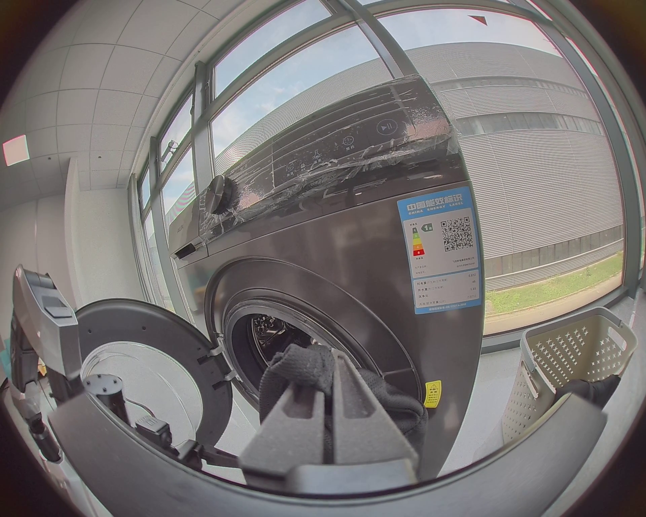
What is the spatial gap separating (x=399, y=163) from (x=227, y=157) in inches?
58.22

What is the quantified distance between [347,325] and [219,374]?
35.7cm

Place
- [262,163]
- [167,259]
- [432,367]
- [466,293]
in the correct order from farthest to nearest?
[167,259] → [262,163] → [432,367] → [466,293]

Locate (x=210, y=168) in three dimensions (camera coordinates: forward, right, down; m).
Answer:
(1.167, -0.922, -0.735)

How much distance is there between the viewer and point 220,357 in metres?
0.349

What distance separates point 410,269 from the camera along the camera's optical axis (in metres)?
0.149

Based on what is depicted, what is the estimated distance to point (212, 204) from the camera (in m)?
0.221

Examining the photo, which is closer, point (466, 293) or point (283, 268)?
point (466, 293)

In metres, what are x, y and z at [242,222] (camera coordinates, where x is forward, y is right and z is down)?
(0.219, -0.109, -0.048)

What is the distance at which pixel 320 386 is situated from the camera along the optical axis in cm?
6.2

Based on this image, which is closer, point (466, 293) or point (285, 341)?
point (466, 293)

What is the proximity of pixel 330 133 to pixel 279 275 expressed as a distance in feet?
0.573

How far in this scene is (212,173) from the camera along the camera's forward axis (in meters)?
1.183

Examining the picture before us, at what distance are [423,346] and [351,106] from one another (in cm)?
25.7

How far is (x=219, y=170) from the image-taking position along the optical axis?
1.195 meters

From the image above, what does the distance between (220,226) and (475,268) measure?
31.6cm

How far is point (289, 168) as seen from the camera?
0.566 feet

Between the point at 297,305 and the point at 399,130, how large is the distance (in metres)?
0.225

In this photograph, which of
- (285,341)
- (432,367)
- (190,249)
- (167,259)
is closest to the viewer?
(432,367)

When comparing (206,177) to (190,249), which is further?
(206,177)

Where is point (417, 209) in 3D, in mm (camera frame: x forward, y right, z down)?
(137, 81, -43)

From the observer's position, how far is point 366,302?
17.6cm

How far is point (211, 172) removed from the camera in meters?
1.171
